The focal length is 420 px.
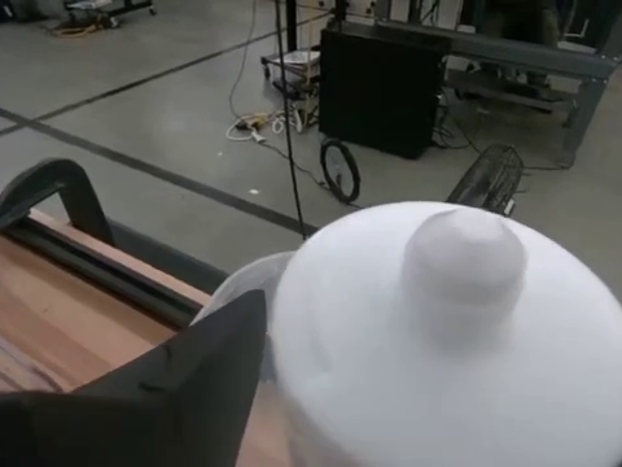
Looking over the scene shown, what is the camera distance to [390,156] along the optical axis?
2206mm

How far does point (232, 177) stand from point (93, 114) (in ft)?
3.670

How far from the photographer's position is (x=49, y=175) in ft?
1.349

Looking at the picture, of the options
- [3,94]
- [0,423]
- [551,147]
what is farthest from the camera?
[3,94]

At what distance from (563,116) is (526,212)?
124.4cm

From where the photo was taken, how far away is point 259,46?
3605 mm

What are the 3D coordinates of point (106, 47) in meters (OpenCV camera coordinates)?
(-1.657, -1.516, 3.510)

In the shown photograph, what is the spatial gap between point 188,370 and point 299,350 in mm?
17

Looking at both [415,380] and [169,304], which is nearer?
[415,380]

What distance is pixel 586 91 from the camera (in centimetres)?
201.6

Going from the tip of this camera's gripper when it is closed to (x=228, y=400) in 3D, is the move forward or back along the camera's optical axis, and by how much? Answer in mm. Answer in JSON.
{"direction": "back", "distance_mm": 30}

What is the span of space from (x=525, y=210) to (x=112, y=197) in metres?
1.859

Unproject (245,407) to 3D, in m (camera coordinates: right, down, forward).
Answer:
(-0.014, 0.037, 0.089)

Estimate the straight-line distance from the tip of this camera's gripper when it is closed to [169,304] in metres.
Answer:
0.255

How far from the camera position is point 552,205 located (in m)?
1.894

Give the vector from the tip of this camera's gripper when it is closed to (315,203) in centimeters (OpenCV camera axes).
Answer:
(0.7, -15.6, 180.0)

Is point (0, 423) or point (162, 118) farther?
point (162, 118)

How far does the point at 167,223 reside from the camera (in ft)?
5.831

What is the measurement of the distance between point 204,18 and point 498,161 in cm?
395.2

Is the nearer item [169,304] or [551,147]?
[169,304]

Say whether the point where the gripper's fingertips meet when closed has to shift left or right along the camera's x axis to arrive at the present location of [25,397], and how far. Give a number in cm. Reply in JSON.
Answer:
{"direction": "left", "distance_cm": 4.1}

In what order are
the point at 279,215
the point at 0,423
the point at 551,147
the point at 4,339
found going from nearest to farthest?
the point at 0,423
the point at 4,339
the point at 279,215
the point at 551,147

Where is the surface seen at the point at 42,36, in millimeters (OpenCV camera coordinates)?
(-2269, -1662, 3672)

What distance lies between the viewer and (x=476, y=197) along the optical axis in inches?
46.82

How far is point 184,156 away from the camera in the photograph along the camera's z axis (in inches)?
86.59

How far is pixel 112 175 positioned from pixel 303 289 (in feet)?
7.255

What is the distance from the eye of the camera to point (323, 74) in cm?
212.9
